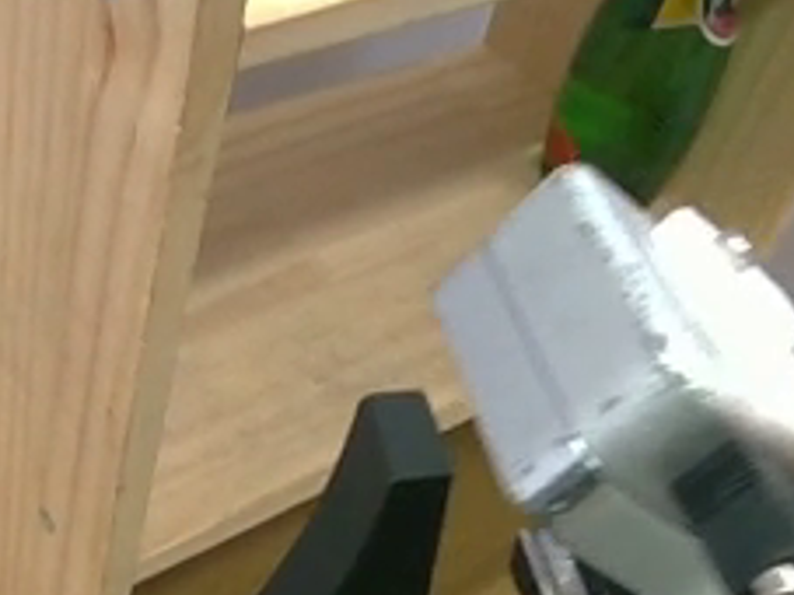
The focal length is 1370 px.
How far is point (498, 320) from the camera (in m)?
0.152
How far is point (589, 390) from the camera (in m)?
0.135
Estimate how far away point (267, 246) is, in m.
0.605
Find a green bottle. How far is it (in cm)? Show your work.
Position in the image: (659, 36)
Edges: (588, 32), (714, 84)
Apparent size = √((714 - 588)² + (84 - 32)²) = 136 px
Physical size ≈ 6.1 cm
Distance = focal length · physical size / apparent size = 1370 · 6.1 / 136 = 61.4 cm
